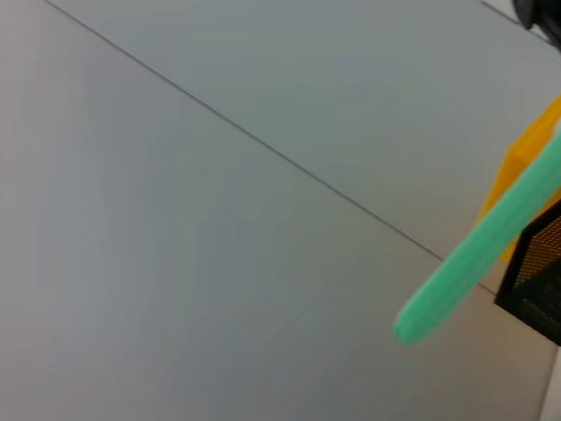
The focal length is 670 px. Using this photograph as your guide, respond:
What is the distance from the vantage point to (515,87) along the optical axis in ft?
2.61

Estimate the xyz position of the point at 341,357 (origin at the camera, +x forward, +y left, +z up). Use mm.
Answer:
(523, -47, -115)

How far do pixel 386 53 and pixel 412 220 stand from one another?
22.7 cm

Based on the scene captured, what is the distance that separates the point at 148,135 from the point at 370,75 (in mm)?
268

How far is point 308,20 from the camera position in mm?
747

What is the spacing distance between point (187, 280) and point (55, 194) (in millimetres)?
126

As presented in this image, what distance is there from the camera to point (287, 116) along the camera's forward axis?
0.65 meters

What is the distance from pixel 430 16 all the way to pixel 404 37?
64 millimetres

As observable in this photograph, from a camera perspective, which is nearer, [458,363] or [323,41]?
[458,363]

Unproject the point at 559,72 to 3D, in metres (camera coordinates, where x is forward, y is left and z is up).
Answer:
(0.843, -0.342, 0.169)

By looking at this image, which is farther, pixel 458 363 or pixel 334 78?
pixel 334 78

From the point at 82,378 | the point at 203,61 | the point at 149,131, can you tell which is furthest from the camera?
the point at 203,61

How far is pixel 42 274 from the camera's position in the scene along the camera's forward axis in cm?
48.3

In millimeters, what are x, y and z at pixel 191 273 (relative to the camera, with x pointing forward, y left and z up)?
(522, 70, -50)

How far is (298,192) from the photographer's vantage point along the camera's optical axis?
602 millimetres

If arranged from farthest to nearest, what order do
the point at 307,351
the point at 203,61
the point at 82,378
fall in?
the point at 203,61, the point at 307,351, the point at 82,378

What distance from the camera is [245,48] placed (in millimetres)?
689

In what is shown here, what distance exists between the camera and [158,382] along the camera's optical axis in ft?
1.53

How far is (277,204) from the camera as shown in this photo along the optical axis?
58.7cm

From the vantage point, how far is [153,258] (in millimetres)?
519

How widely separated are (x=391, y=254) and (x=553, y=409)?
0.17 m

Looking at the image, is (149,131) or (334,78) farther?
(334,78)

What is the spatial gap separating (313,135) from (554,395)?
305 millimetres
